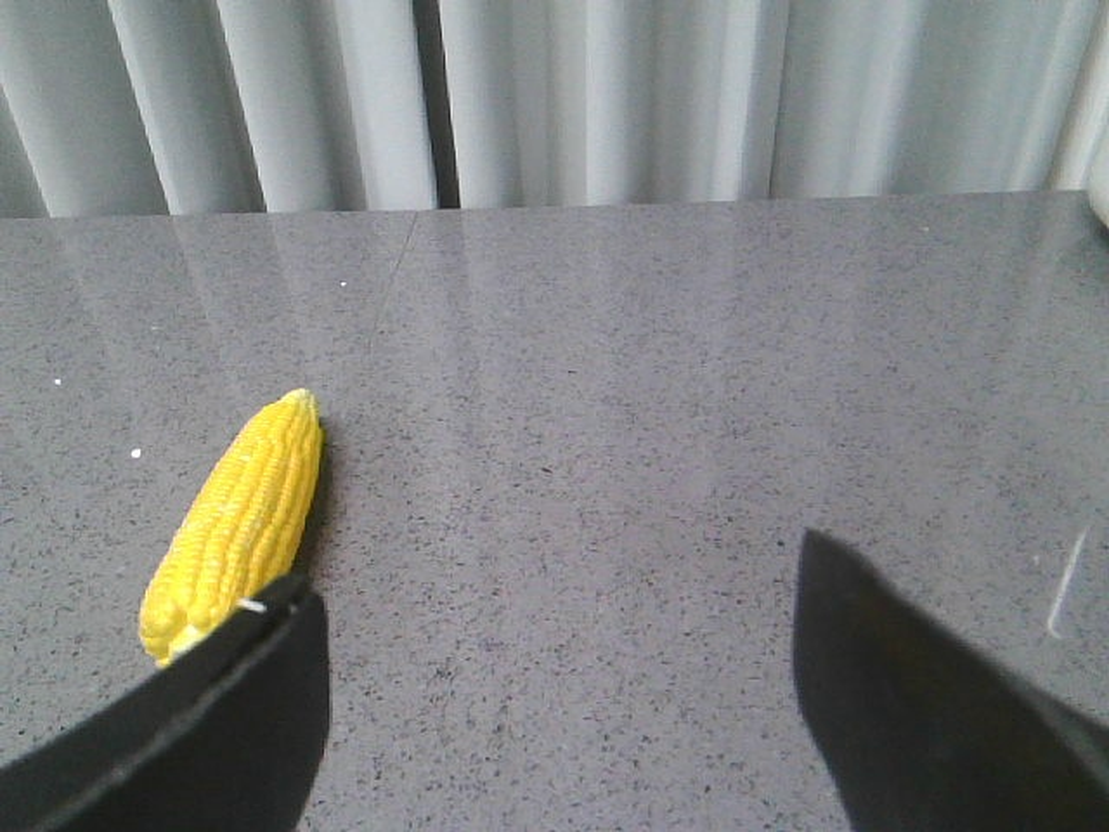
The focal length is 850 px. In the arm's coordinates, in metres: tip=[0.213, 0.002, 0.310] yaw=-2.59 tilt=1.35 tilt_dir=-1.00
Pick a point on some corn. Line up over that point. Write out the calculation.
Corn: pixel (236, 541)
Going straight down, the gripper lands: below the image
Gap right in the image ≈ -0.146 m
Gap up in the image ≈ 0.183 m
Image right, in the arm's axes = (cos(yaw), sin(yaw)) = (cos(-2.59), sin(-2.59)) = (-0.852, -0.524)
Image up, in the arm's axes = (-sin(yaw), cos(yaw)) = (0.524, -0.852)
Move = gap right × image right + gap up × image up = -0.146 × (-0.852, -0.524) + 0.183 × (0.524, -0.852) = (0.220, -0.079) m
Goal = tip + move = (0.213, 0.002) + (0.220, -0.079) = (0.433, -0.077) m
Length of the move = √(0.220² + (-0.079)²) = 0.234 m
Lined up to begin with (within 0.02 m)? 0.234 ≥ 0.02, so no
